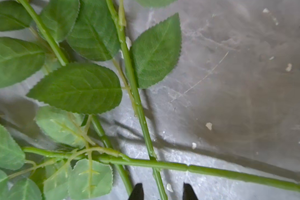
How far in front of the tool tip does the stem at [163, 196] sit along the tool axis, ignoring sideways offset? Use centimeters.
Looks like 3 centimeters.
